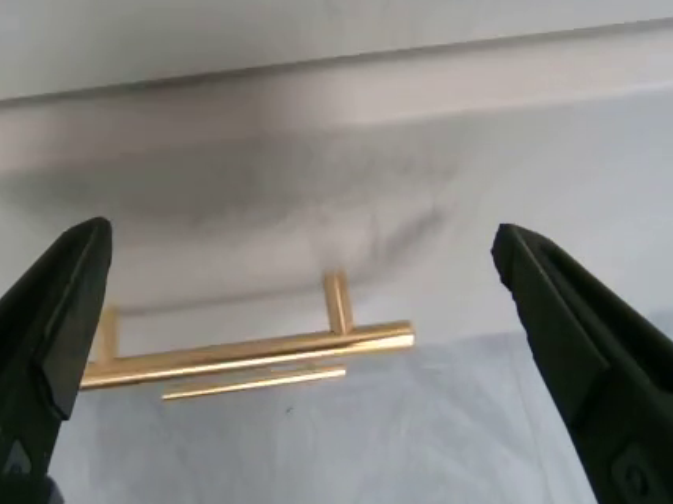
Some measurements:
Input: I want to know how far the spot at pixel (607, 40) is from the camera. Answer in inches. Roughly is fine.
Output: Approximately 6 inches.
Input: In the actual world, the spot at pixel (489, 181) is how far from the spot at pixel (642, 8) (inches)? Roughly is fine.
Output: Roughly 3 inches.
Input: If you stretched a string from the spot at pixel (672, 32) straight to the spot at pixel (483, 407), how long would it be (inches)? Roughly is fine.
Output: Best guess: 22 inches.
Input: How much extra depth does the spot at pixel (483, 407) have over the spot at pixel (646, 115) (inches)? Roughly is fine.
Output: The spot at pixel (483, 407) is 19 inches farther back.
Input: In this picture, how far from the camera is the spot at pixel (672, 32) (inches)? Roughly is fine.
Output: That's 6 inches.
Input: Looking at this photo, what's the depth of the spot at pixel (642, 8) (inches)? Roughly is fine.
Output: The spot at pixel (642, 8) sits about 5 inches away.
